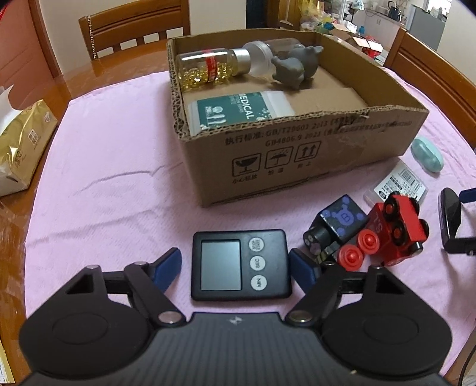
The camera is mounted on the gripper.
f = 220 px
(1) Which of the red toy train car at (392, 230) or the black digital timer does not have the other one to its left, from the camera's view?
Solution: the black digital timer
(2) If the camera's far clipping plane were pulled steadily inward, which of the capsule bottle at (213, 67) or the red toy train car at (392, 230) would get clipped first?
Solution: the capsule bottle
(3) Scanning the image left to right, which of the black-and-purple toy train car at (334, 227) or the black digital timer would the arm reach last?
Solution: the black-and-purple toy train car
(4) If the red toy train car at (392, 230) were perfectly sharp in this shot, would any blur on the capsule bottle at (213, 67) come from it being behind the focus or in front of the focus?
Solution: behind the focus
